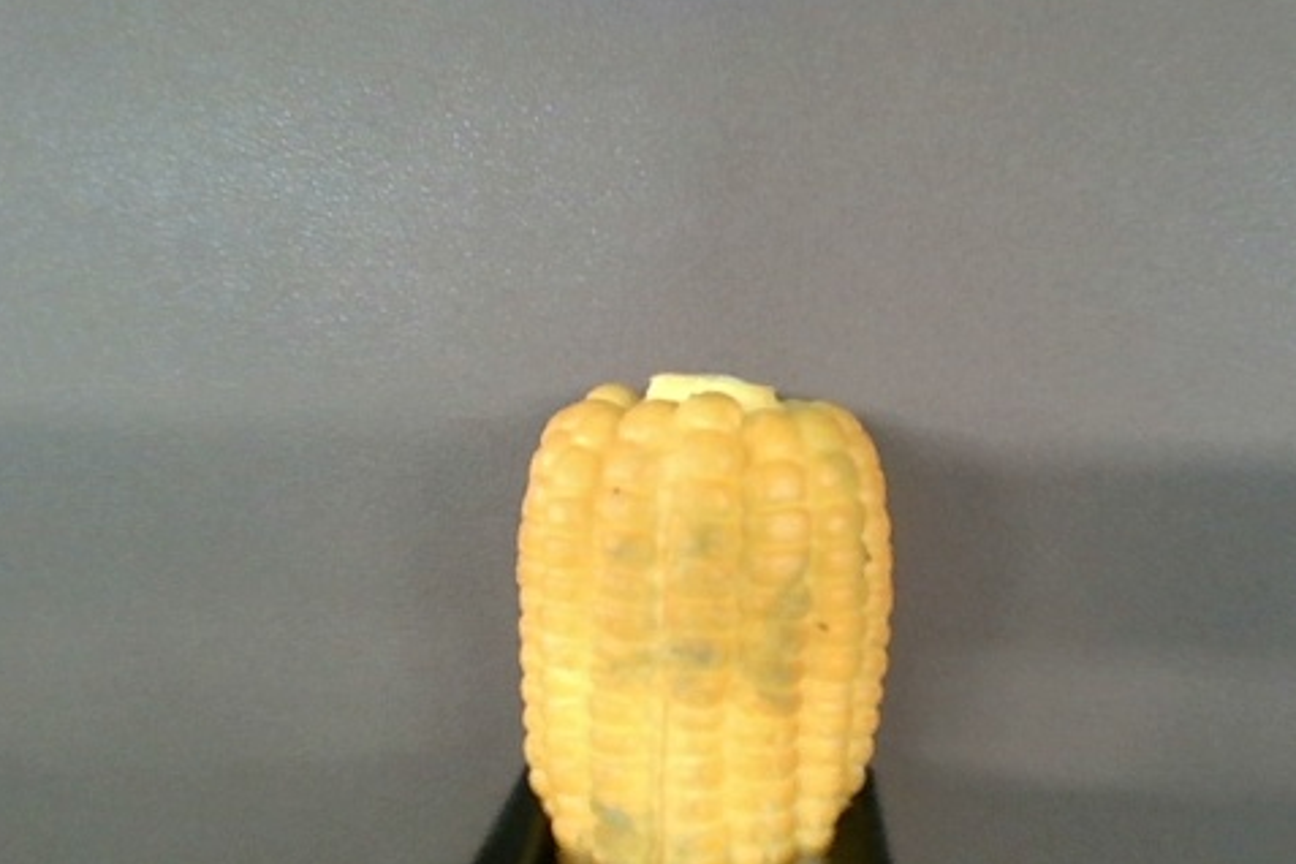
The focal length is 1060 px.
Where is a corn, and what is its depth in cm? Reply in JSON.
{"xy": [702, 531], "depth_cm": 12.7}
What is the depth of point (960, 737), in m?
0.164
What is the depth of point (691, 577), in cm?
12.7
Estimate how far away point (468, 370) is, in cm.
16.3
